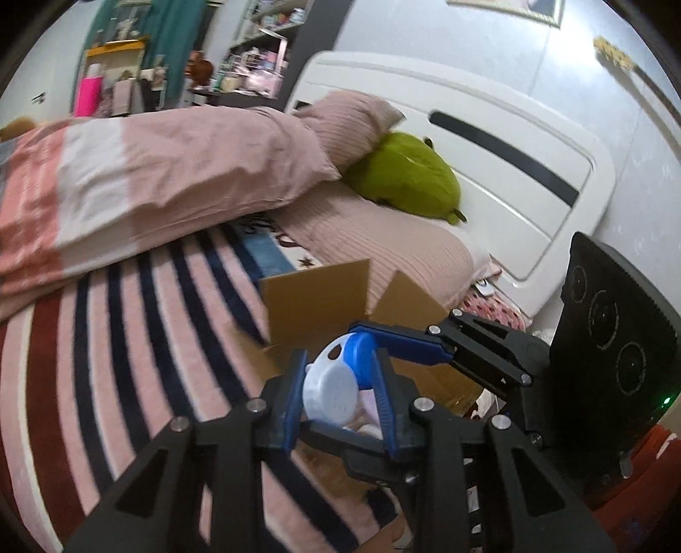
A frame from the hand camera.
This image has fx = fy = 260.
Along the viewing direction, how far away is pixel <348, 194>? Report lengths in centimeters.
Approximately 68.2 centimeters.
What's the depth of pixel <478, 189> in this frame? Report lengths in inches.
Somewhere near 25.3 inches.
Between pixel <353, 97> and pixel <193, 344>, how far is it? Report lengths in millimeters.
Somewhere around 624 millimeters.
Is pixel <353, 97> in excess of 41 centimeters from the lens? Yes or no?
Yes.
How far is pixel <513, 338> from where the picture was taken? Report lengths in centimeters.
Looks like 12.7 centimeters.
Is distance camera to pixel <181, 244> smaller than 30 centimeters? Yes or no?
No.
